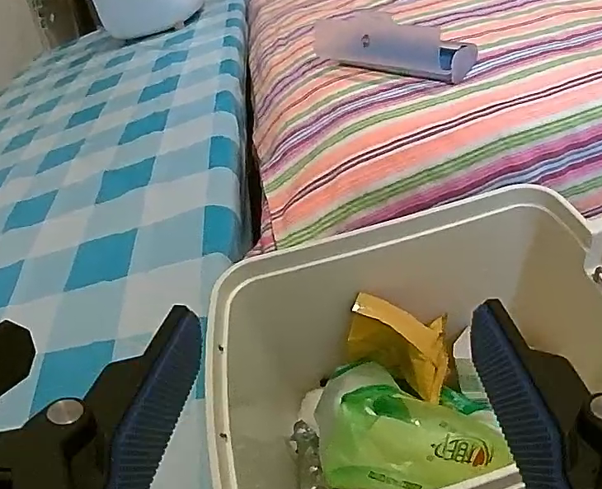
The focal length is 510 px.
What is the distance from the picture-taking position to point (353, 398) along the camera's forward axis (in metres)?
0.25

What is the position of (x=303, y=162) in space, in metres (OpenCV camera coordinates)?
(0.002, -0.066, 0.407)

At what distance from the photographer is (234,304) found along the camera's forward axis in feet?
0.95

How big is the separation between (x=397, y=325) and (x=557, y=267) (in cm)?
10.5

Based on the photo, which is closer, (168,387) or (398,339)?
(168,387)

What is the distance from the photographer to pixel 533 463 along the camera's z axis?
8.1cm

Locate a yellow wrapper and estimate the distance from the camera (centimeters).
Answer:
(402, 340), 30.5 centimeters

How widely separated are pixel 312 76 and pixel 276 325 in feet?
0.96

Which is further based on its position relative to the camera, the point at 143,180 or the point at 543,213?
the point at 143,180

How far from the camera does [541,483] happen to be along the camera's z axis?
7.5cm

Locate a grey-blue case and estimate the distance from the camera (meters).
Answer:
(394, 48), 0.424 meters

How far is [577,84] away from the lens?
375 millimetres

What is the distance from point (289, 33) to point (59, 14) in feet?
5.30

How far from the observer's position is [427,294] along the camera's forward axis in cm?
32.3

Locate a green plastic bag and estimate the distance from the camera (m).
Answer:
(402, 435), 0.234 m

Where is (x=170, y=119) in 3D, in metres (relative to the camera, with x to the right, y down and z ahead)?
(-0.143, -0.133, 0.525)

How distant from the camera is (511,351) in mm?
101

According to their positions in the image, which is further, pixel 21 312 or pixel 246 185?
pixel 246 185

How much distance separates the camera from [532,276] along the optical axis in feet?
1.01

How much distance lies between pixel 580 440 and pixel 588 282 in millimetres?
210
